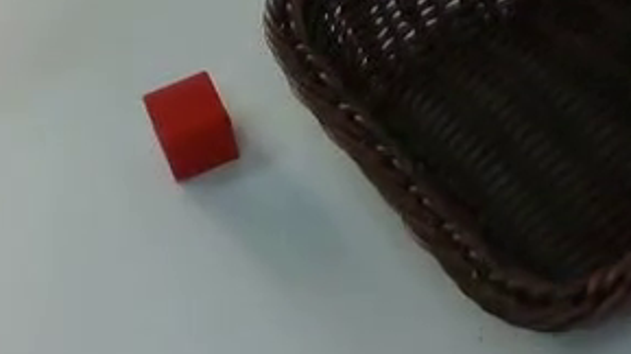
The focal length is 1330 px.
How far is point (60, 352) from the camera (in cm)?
51.7
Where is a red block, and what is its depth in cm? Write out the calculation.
Pixel: (188, 116)
Edges: (175, 84), (210, 169)
Span in the image = sqrt((210 - 175)^2 + (169 - 84)^2) = 92 px
Physical span: about 3.8 cm
Depth = focal length * physical span / span in the image = 1330 * 3.8 / 92 = 54.9 cm
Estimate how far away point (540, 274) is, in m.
0.502
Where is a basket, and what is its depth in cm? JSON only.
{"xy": [461, 38], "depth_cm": 56.8}
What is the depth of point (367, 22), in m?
0.546
